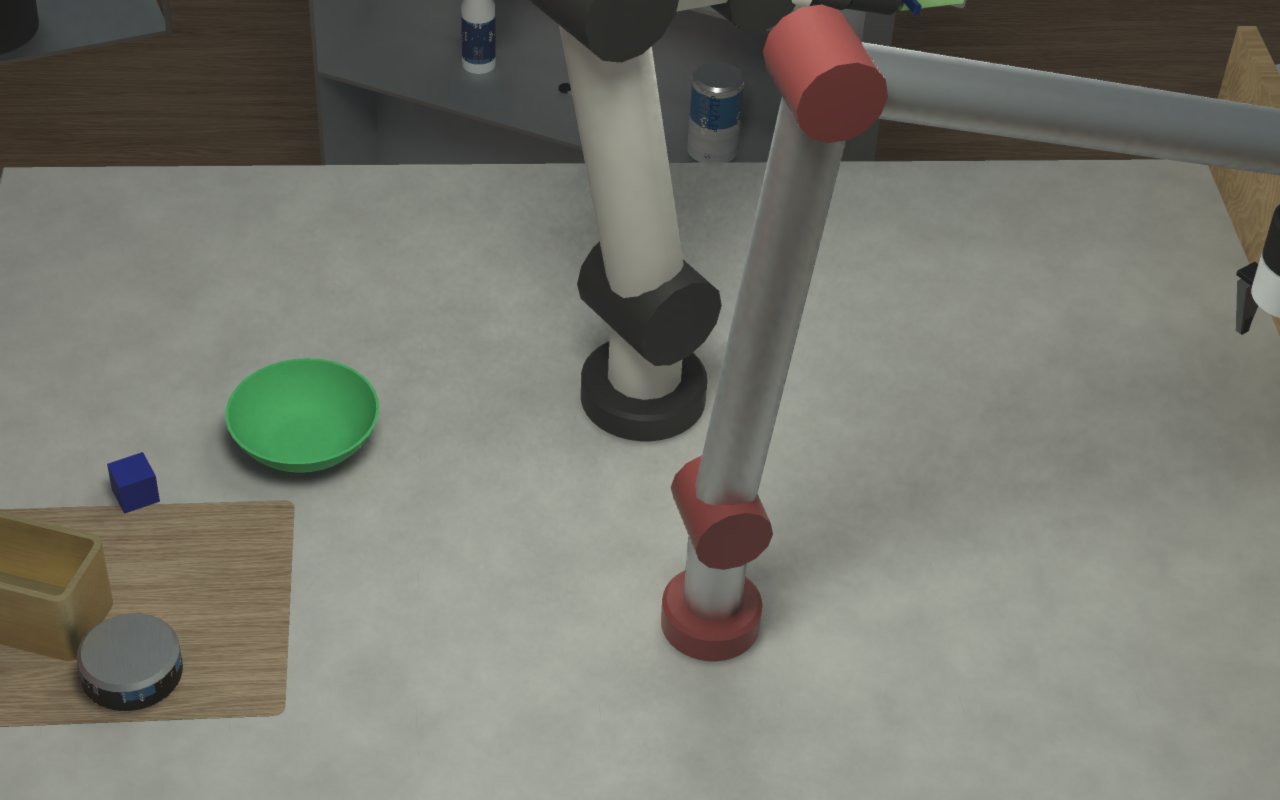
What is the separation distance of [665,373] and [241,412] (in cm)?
40.3

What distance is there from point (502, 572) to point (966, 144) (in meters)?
1.986

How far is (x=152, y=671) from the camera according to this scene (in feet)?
5.821

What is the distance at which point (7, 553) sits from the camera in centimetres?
186.8

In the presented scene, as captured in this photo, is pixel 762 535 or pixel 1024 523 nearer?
pixel 762 535

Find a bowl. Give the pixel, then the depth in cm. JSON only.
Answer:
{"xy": [302, 414], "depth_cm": 204.7}

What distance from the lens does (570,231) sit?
227.1 centimetres

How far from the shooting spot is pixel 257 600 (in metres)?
1.881

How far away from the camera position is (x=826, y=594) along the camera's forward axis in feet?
6.279

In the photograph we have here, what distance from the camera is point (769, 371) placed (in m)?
1.644

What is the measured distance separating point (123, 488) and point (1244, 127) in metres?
1.019

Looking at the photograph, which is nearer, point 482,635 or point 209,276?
point 482,635

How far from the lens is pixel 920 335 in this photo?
2.173 m

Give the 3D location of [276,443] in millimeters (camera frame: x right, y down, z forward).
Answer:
(-344, 41, 2018)

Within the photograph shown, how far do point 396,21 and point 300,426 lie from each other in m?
1.085

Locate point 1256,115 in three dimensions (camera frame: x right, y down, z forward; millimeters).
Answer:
(471, -218, 1629)

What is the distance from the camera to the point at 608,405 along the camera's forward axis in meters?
2.029

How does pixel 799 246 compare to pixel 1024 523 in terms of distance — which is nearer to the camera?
pixel 799 246
